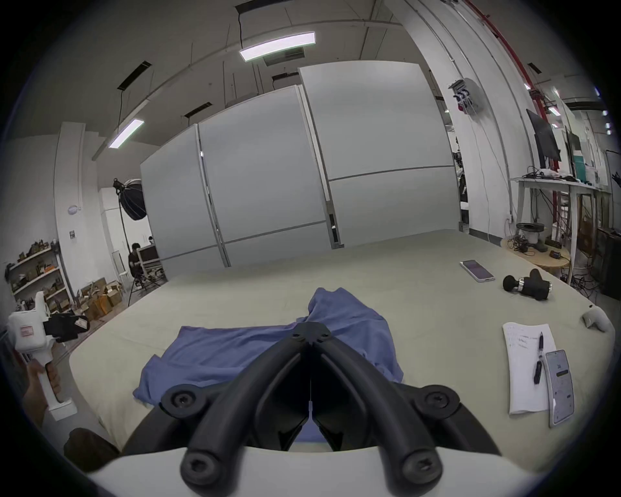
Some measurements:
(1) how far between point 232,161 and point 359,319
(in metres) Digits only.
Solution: 1.54
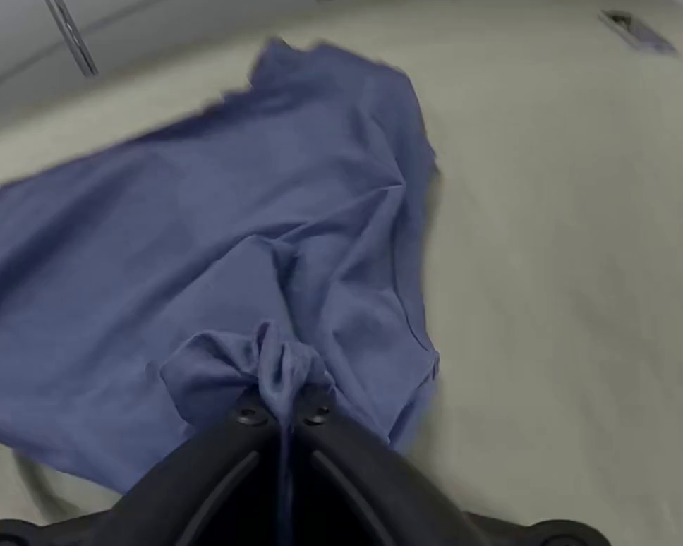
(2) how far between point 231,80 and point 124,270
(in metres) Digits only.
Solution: 0.41
